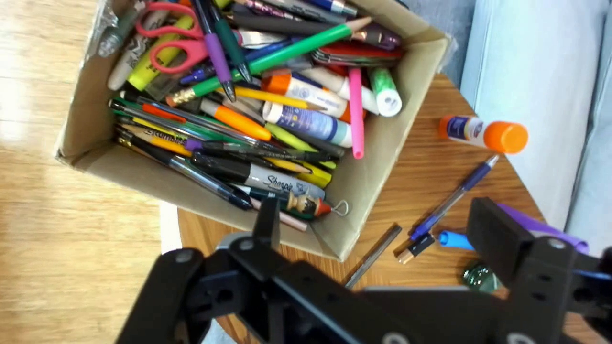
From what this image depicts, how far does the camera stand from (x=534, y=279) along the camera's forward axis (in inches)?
3.61

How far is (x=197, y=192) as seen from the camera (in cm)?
28.9

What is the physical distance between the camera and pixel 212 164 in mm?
300

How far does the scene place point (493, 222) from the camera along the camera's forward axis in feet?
0.456

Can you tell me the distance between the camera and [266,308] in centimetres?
9.9

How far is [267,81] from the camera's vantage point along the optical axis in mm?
298

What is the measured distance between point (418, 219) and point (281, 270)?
0.356 metres

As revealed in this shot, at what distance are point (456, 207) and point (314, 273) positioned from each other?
1.240 feet

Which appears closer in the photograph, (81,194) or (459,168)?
(81,194)

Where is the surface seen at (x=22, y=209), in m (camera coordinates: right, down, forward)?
(-0.289, 0.036, 0.356)

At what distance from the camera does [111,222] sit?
1.219 ft

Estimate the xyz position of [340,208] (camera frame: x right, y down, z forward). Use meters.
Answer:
(0.030, 0.032, 0.326)

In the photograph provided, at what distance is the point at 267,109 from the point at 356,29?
0.097 metres

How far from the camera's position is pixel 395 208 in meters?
0.413

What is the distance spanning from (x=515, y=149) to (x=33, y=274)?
1.615ft

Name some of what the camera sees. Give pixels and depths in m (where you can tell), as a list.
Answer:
- thin dark pen [375,255]: 0.419 m
- black-and-copper battery [416,248]: 0.417 m
- clear-barrelled blue pen [452,200]
- brown cardboard box [365,185]: 0.307 m

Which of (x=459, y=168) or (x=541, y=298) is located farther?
(x=459, y=168)

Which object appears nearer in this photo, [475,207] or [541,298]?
[541,298]
